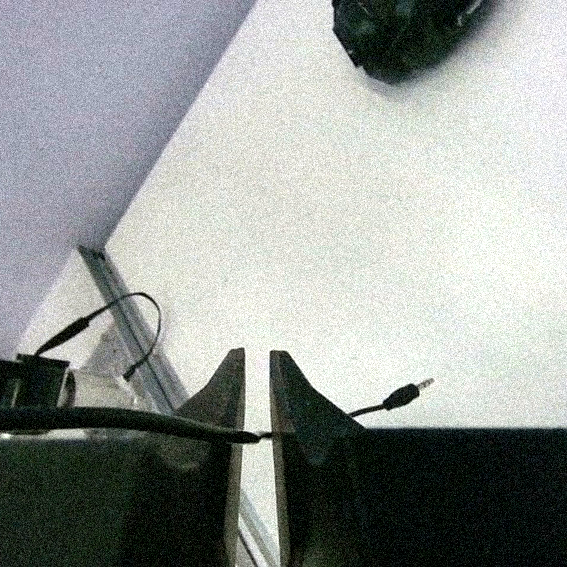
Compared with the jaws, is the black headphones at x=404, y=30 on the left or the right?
right
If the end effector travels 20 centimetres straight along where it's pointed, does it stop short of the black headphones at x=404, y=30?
yep
